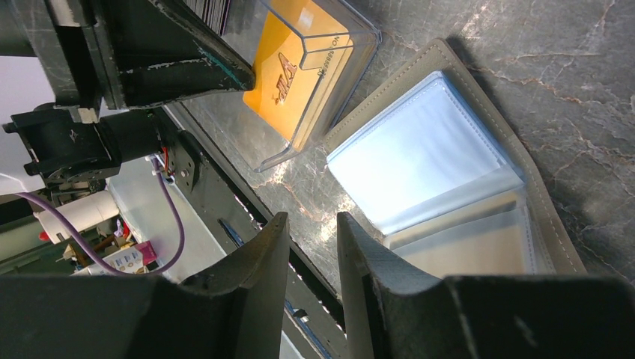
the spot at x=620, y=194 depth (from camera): 133 millimetres
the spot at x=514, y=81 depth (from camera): 144 millimetres
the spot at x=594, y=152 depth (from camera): 134 millimetres
